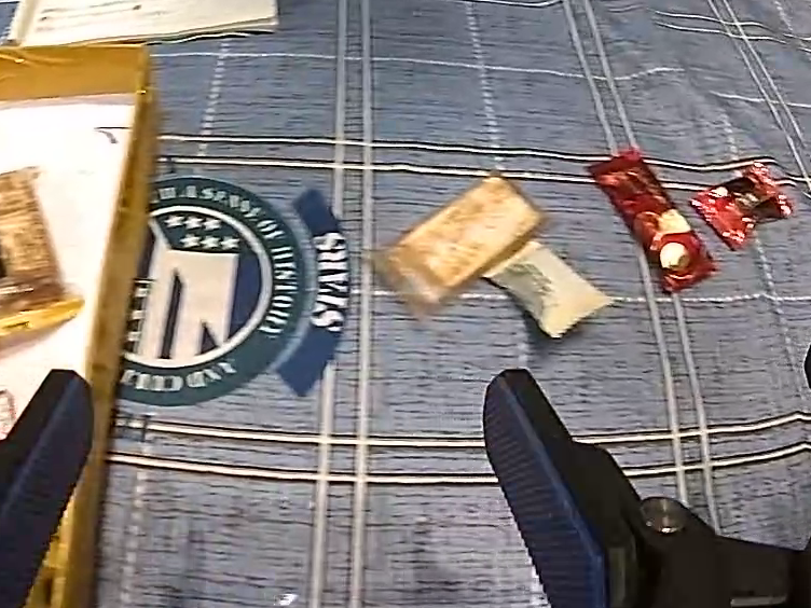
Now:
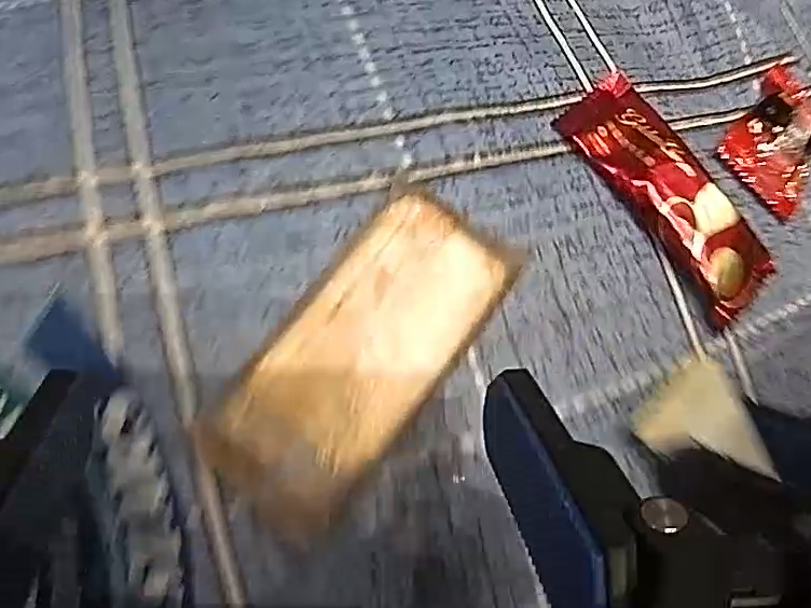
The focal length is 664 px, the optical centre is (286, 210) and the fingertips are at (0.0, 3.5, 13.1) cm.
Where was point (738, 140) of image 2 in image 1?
[707, 197]
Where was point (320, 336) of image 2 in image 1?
[441, 228]
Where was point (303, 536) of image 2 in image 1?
[417, 311]
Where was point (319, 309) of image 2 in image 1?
[442, 216]
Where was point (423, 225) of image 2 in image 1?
[500, 190]
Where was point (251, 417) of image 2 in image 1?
[401, 253]
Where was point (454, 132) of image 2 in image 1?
[529, 159]
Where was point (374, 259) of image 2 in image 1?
[473, 200]
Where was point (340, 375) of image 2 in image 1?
[448, 244]
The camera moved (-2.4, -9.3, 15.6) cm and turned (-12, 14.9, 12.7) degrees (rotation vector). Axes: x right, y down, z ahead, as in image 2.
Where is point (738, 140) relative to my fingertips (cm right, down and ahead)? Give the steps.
Same point in image 1: (707, 197)
Lens distortion: large, but it has little effect on this depth
Without the rotation = (707, 197) rotated by (12, -14.9, -12.7) degrees = (480, -3)
Disparity in x = 480 - 738 = -258 px
Pixels from centre = 480 - 286 = 194 px
Depth = (focal length * move right - pixels from centre * move ahead) / disparity = (664 * (-2.4) - 194 * 15.6) / (-258) = (-1593.6 - 3026.4) / (-258) = -4620 / (-258) = 17.9 cm
Right of the camera ~ 14.7 cm
Down from the camera ~ -2.3 cm
From the fingertips = (right, down, depth) - fingertips = (14.7, -2.3, 17.9) - (0.0, 3.5, 13.1) = (14.7, -5.8, 4.8) cm
Between the fingers? no
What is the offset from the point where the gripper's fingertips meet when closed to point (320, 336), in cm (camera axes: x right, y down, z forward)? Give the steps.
Same point in image 1: (441, 228)
Lens distortion: small
Without the rotation = (441, 228) rotated by (12, -14.9, -12.7) degrees = (252, 74)
Disparity in y = 74 - 336 = -262 px
Pixels from centre = 74 - 210 = -136 px
Depth = (focal length * move down - pixels from centre * move ahead) / disparity = (664 * (-9.3) - (-136) * 15.6) / (-262) = (-6175.2 - (-2121.6)) / (-262) = -4053.6 / (-262) = 15.5 cm
Right of the camera = (x - centre x) * depth / focal length = (320 - 286) * 15.5 / 664 = 0.8 cm
Down from the camera = (y - centre y) * depth / focal length = (336 - 210) * 15.5 / 664 = 2.9 cm
From the fingertips = (right, down, depth) - fingertips = (0.8, 2.9, 15.5) - (0.0, 3.5, 13.1) = (0.8, -0.6, 2.4) cm
Between the fingers? no
